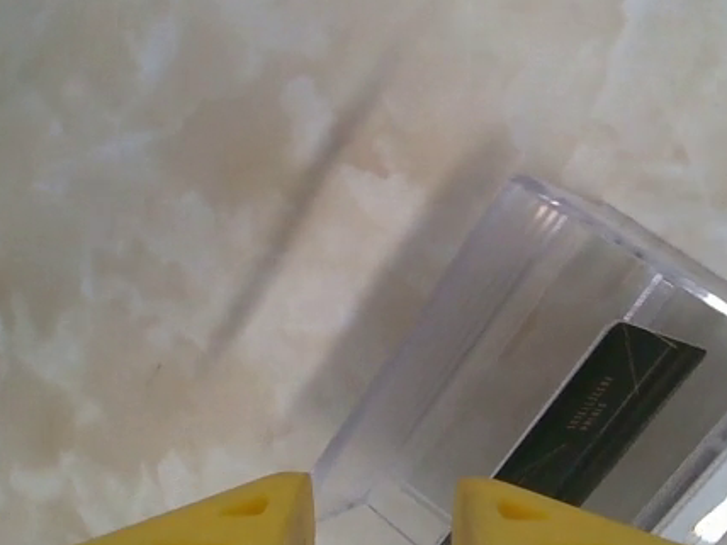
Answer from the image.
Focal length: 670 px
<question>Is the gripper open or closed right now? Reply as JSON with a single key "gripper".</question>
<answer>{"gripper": "open"}</answer>
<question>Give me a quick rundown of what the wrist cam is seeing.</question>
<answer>A clear plastic container sits on a mottled beige and cream surface, with a dark flat card-like item inside it. Two fingertips poke in from the bottom edge, and soft shadows fall across the surface. The upper left of the view is otherwise empty.</answer>
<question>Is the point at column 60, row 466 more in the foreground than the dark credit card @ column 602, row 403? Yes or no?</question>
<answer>No</answer>
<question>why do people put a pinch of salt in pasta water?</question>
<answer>It seasons the pasta as it cooks, so it tastes less bland.</answer>
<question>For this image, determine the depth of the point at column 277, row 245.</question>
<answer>Approximately 8.3 inches.</answer>
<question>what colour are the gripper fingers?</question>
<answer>Yellow.</answer>
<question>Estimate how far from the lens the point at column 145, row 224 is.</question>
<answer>It's 8.8 inches away.</answer>
